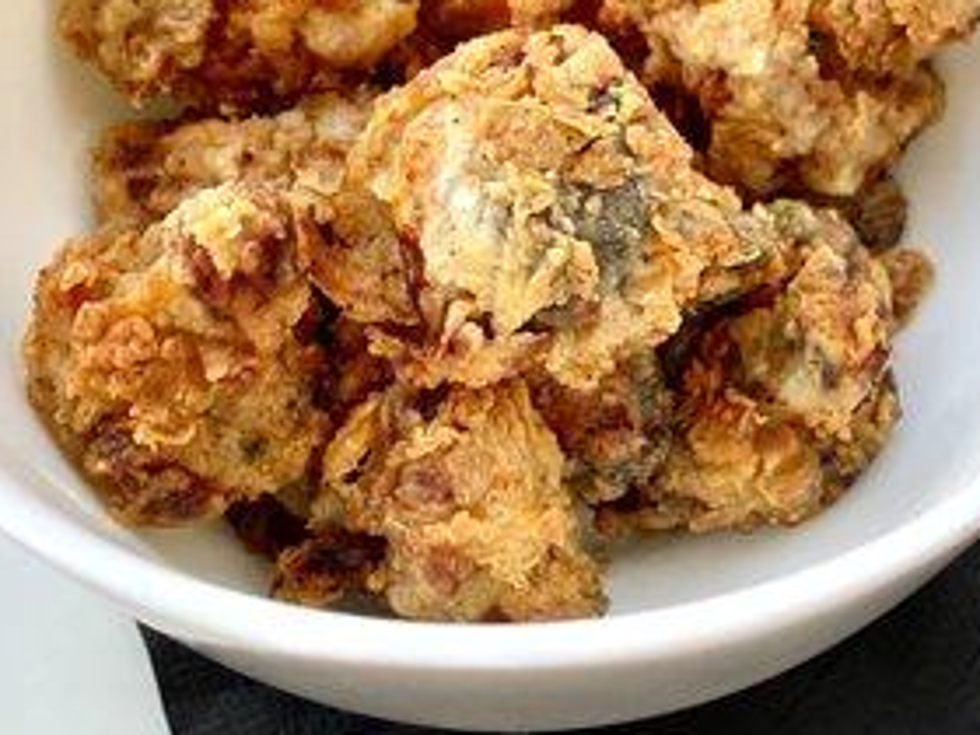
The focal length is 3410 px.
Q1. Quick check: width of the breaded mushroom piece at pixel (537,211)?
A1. Width-wise, the breaded mushroom piece at pixel (537,211) comes in at 4.4 centimeters.

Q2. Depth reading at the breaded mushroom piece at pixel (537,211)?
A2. The distance between the camera and the breaded mushroom piece at pixel (537,211) comes out to 39.5 centimeters.

